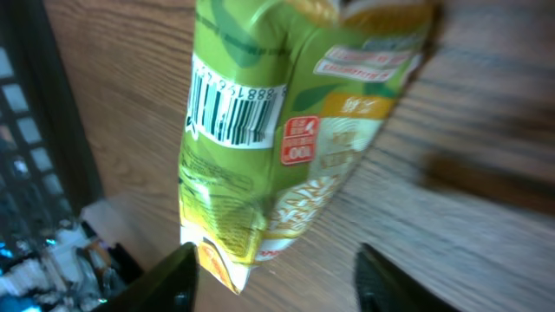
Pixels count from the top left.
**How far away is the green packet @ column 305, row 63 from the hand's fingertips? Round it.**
It's 0.06 m.

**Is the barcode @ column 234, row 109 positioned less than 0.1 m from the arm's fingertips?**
Yes.

